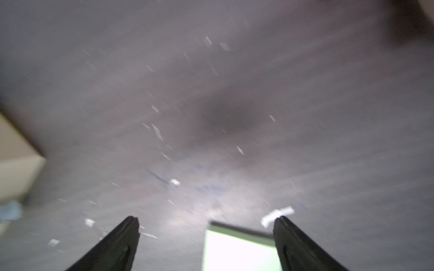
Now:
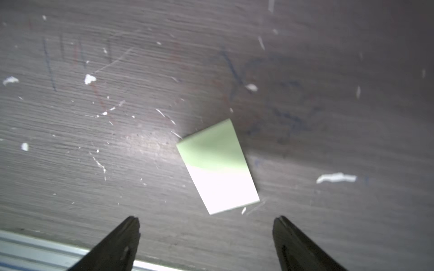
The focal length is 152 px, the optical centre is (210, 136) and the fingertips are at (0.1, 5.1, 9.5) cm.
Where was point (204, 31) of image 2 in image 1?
[132, 165]
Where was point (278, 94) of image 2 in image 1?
[192, 178]
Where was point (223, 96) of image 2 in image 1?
[162, 196]
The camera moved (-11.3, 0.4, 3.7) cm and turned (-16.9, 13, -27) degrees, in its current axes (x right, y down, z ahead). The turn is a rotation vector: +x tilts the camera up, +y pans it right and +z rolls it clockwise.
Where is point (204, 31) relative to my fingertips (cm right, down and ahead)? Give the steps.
Same point in image 1: (132, 165)
Lens distortion: small
Without the rotation = (132, 165) rotated by (16.9, -13, 27) degrees = (85, 67)
Parallax in x = 85 - 204 = -119 px
Pixels from centre = 85 - 210 = -125 px
Depth = (focal length * move right - pixels from centre * move ahead) / parallax = (152 * (-11.3) - (-125) * 3.7) / (-119) = (-1717.6 - (-462.5)) / (-119) = -1255.1 / (-119) = 10.5 cm
Right of the camera ~ -0.4 cm
Down from the camera ~ -6.7 cm
Offset = (right, down, depth) - fingertips = (-0.4, -6.7, 10.5) - (0.1, 5.1, 9.5) = (-0.5, -11.8, 1.0) cm
Is that point where the fingertips would close? no
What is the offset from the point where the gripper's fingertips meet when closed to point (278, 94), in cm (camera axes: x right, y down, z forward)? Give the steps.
Same point in image 1: (192, 178)
Lens distortion: small
Without the rotation = (192, 178) rotated by (16.9, -13, 27) degrees = (150, 113)
Parallax in x = 150 - 278 = -128 px
Pixels from centre = 150 - 210 = -60 px
Depth = (focal length * move right - pixels from centre * move ahead) / parallax = (152 * (-11.3) - (-60) * 3.7) / (-128) = (-1717.6 - (-222)) / (-128) = -1495.6 / (-128) = 11.7 cm
Right of the camera ~ 5.3 cm
Down from the camera ~ -3.0 cm
Offset = (right, down, depth) - fingertips = (5.3, -3.0, 11.7) - (0.1, 5.1, 9.5) = (5.2, -8.1, 2.2) cm
Is that point where the fingertips would close? no
